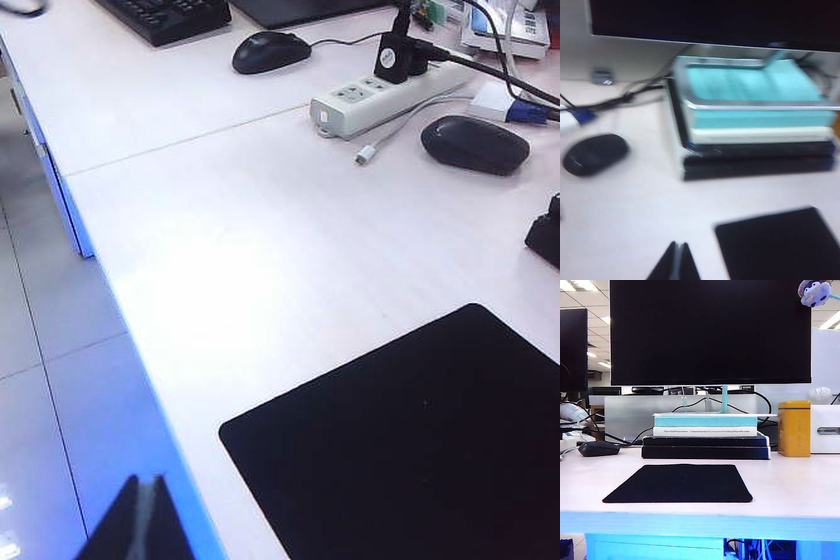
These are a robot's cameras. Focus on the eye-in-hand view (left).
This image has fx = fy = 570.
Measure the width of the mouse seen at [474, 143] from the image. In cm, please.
About 5.0 cm.

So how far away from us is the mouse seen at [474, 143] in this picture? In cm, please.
About 54.4 cm.

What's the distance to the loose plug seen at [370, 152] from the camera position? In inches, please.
About 23.0 in.

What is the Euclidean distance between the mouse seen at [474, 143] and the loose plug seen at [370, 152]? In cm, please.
About 9.5 cm.

